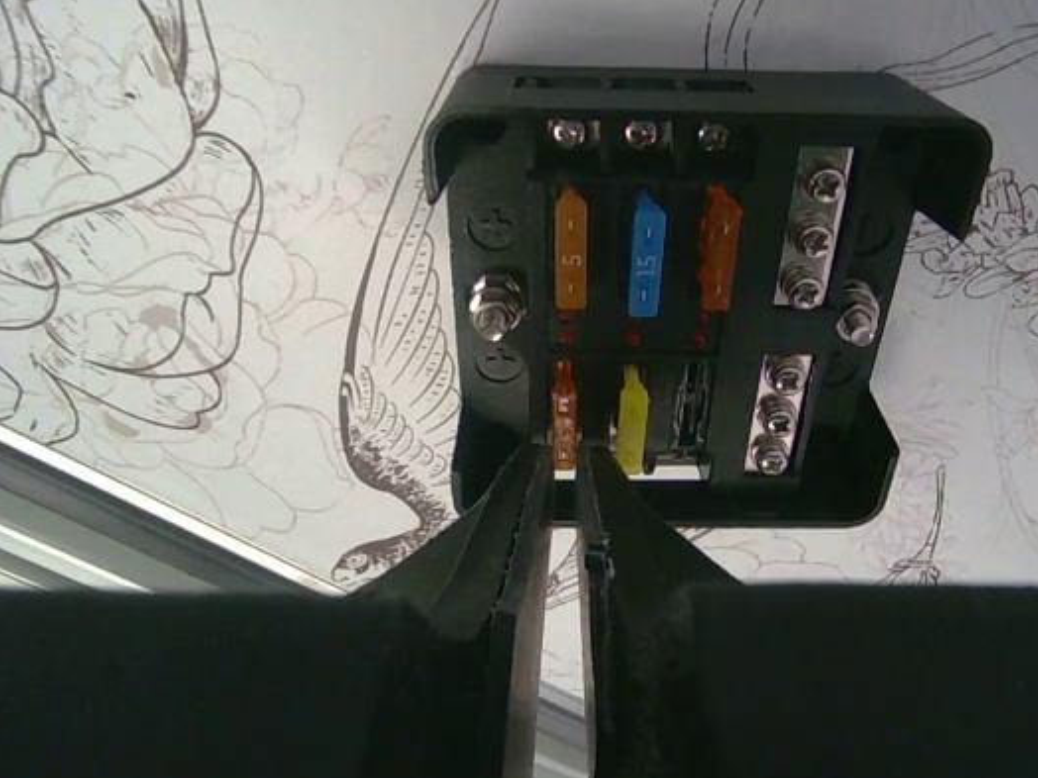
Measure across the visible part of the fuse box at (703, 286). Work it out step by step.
Real size ≈ 8.8 cm
Endpoints: (699, 525), (708, 72)
Size in pixels = √((708 − 699)² + (525 − 72)²) = 453 px
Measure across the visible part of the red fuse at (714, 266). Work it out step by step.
Real size ≈ 2.1 cm
Endpoints: (709, 309), (725, 191)
Size in pixels = √((725 − 709)² + (309 − 191)²) = 119 px
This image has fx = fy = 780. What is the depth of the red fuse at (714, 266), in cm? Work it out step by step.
Distance = focal length × real size / size in pixels = 780 × 2.1 / 119 = 13.8 cm
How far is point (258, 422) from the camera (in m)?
0.19
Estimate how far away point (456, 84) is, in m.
0.13
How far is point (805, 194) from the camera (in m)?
0.13
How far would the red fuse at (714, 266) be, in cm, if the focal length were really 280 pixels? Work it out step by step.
Distance = focal length × real size / size in pixels = 280 × 2.1 / 119 = 4.9 cm
